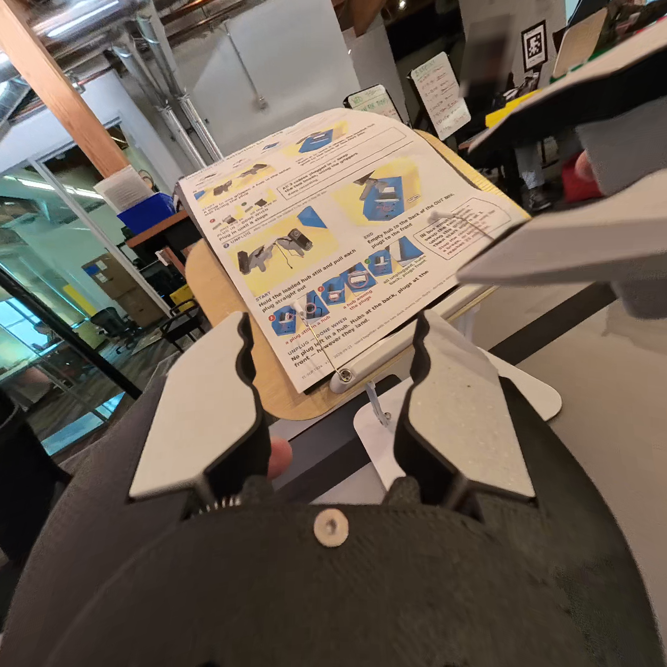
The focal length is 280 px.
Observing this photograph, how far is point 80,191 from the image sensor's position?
3.094 m

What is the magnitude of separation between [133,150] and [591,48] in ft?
13.626

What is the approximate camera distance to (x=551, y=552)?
0.049 metres

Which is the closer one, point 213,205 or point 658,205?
point 658,205

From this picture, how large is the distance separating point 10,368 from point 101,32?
15.280ft

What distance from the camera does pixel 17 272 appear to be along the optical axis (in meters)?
4.269

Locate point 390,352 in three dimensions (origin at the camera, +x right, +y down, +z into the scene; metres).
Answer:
(0.049, 0.016, 0.240)

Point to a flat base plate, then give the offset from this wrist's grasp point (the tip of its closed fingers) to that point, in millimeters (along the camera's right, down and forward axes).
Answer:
[375, 447], offset (56, 163, 231)

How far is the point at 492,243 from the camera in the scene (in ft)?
0.305

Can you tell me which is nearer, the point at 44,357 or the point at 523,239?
the point at 523,239

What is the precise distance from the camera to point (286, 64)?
355.2 cm

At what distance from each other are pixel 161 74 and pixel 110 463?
4.245 m

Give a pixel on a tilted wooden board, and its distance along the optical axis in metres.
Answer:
(216, 289), 0.291 metres

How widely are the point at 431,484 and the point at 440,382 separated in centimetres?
2.9

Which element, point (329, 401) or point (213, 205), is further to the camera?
point (213, 205)

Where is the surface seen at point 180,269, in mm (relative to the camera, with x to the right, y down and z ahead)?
(-1253, -525, 2292)

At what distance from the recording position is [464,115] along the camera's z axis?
137.4cm

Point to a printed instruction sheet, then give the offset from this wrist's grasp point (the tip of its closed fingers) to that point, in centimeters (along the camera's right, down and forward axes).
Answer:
(346, 235), offset (1.4, -9.5, 15.9)

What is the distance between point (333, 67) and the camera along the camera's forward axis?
371.2 cm

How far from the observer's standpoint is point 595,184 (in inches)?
79.22
